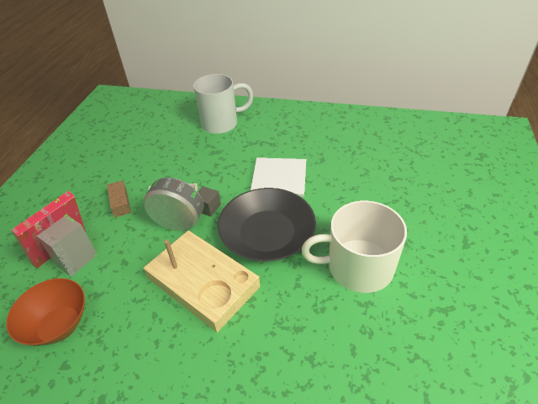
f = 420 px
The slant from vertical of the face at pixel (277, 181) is 90 degrees.
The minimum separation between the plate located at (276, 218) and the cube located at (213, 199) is 2.3 cm.
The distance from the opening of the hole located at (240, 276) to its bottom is 1.0 cm.
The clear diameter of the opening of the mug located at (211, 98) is 7.1 cm.
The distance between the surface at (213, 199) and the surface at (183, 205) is 7.0 cm.
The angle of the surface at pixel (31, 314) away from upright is 32 degrees.
